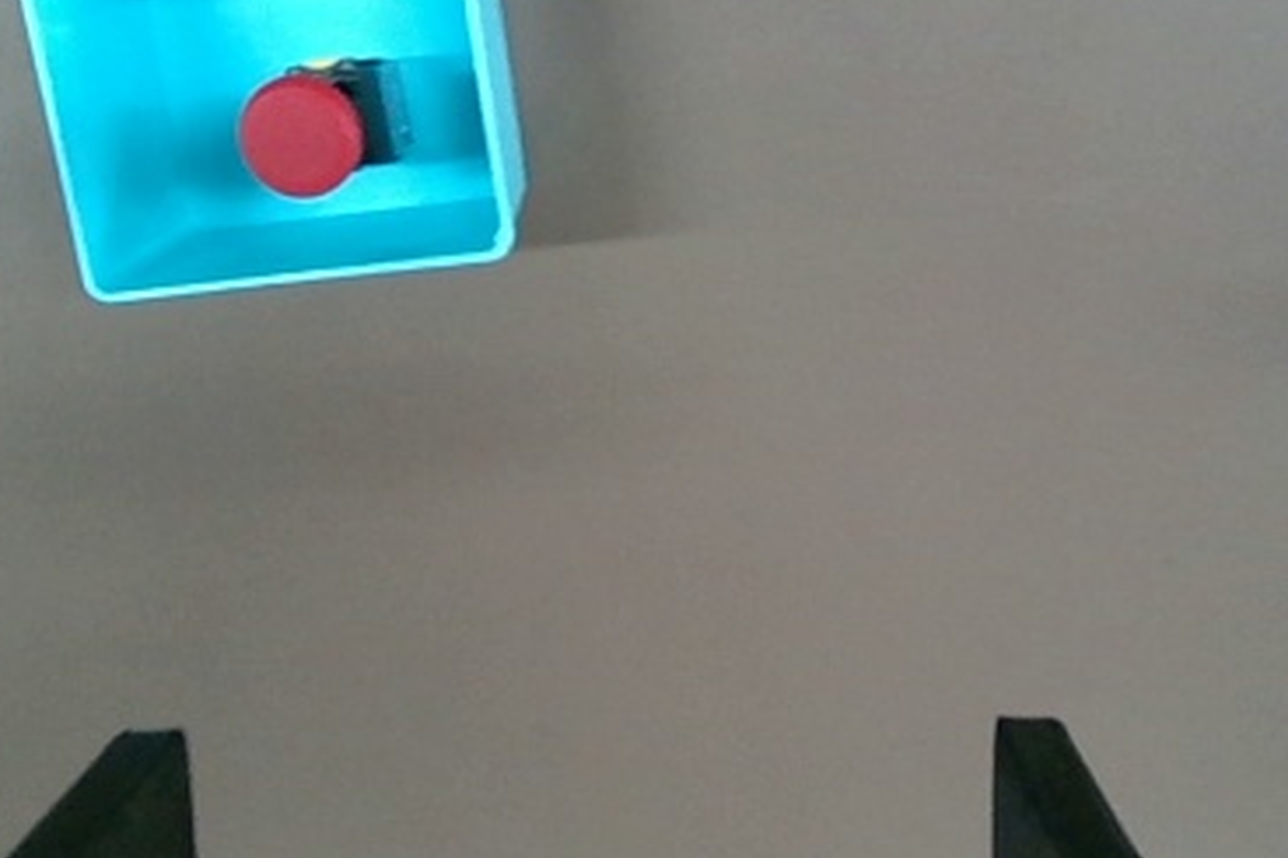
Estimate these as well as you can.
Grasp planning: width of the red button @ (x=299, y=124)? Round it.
~4 cm
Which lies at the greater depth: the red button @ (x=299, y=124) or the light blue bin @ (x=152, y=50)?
the light blue bin
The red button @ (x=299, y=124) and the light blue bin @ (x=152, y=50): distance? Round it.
~11 cm
